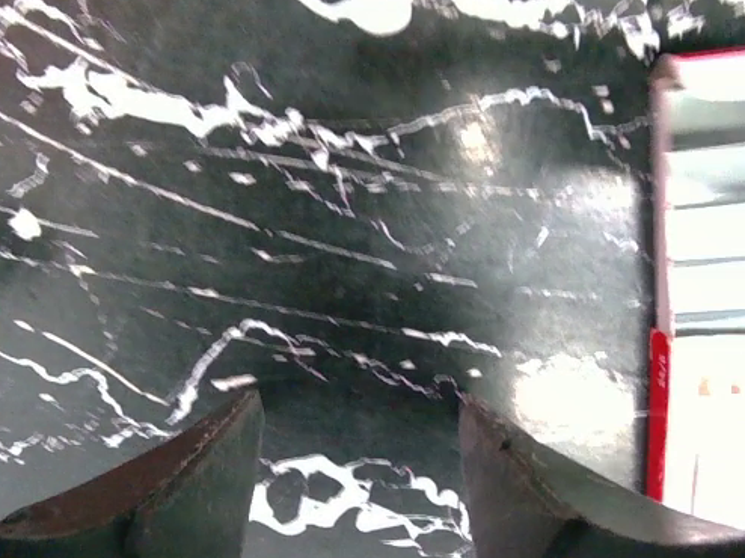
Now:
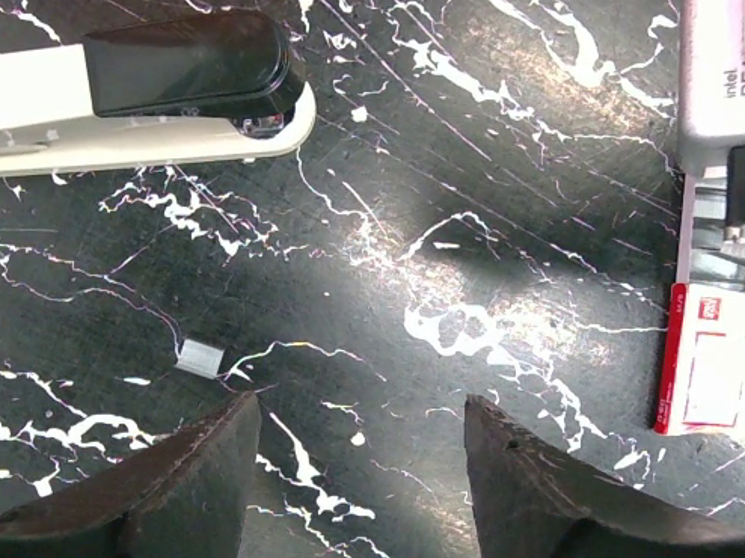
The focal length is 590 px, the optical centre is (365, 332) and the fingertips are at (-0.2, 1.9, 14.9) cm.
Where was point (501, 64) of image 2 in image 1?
[208, 47]
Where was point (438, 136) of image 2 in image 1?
[156, 218]
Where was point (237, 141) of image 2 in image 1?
out of view
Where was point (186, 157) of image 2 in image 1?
out of view
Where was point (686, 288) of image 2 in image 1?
[669, 345]
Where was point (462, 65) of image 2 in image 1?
[149, 81]
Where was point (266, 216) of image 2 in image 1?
out of view
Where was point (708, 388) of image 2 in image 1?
[725, 502]
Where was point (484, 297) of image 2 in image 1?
[321, 441]
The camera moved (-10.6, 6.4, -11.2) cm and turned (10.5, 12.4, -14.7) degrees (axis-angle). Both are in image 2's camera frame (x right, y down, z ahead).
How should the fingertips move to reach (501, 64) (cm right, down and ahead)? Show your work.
In image 1: (208, 47)
Lens distortion: small
Corrected for the turn = (208, 47) rotated by (-10.5, -12.4, 14.7) degrees = (146, 110)
Shift in x = 146 − 501 = -355 px
Pixels from centre = 146 − 365 = -219 px
Depth = (focal length × move right − pixels from centre × move ahead) ÷ shift = (590 × (-10.6) − (-219) × (-11.2)) ÷ (-355) = (-6254 − 2452.8) ÷ (-355) = -8706.8 ÷ (-355) = 24.5 cm
Right of the camera ≈ 5.7 cm
Down from the camera ≈ -11.3 cm
From the fingertips = (right, down, depth) − fingertips = (5.7, -11.3, 24.5) − (-0.2, 1.9, 14.9) = (5.9, -13.2, 9.6) cm
Would closing now pinch that exact spot? no
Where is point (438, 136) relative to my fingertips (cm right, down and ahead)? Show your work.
In image 1: (156, 218)
Lens distortion: small
Corrected for the turn = (156, 218) rotated by (-10.5, -12.4, 14.7) degrees = (34, 251)
Shift in x = 34 − 438 = -404 px
Pixels from centre = 34 − 365 = -331 px
Depth = (focal length × move right − pixels from centre × move ahead) ÷ shift = (590 × (-10.6) − (-331) × (-11.2)) ÷ (-404) = (-6254 − 3707.2) ÷ (-404) = -9961.2 ÷ (-404) = 24.7 cm
Right of the camera = (x − centre x) × depth ÷ focal length = (438 − 365) × 24.7 ÷ 590 = 3.1 cm
Down from the camera = (y − centre y) × depth ÷ focal length = (136 − 332) × 24.7 ÷ 590 = -8.2 cm
From the fingertips = (right, down, depth) − fingertips = (3.1, -8.2, 24.7) − (-0.2, 1.9, 14.9) = (3.3, -10.1, 9.8) cm
Would closing now pinch that exact spot? no
